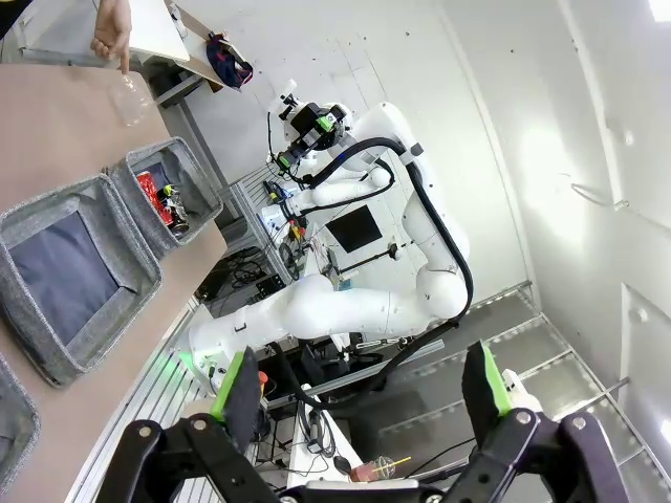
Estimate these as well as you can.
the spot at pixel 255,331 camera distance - 92 cm.
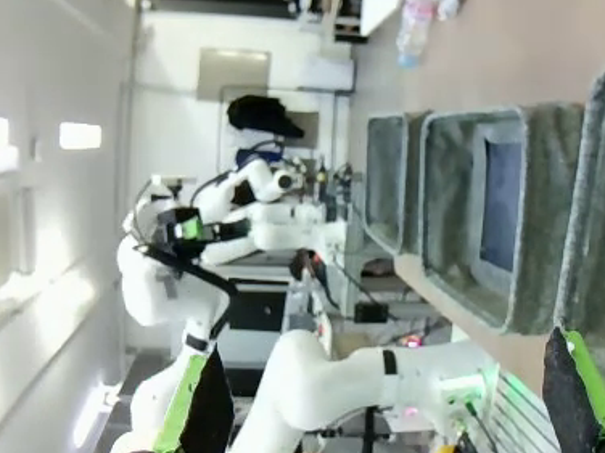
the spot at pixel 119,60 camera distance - 552 cm.
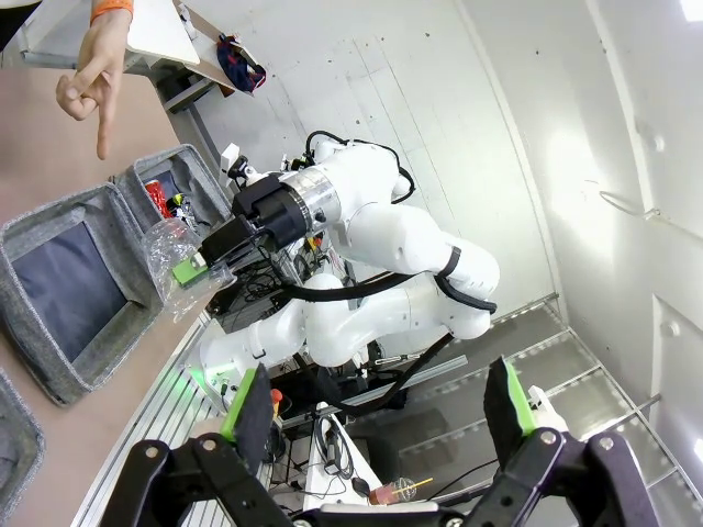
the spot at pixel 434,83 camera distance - 320 cm.
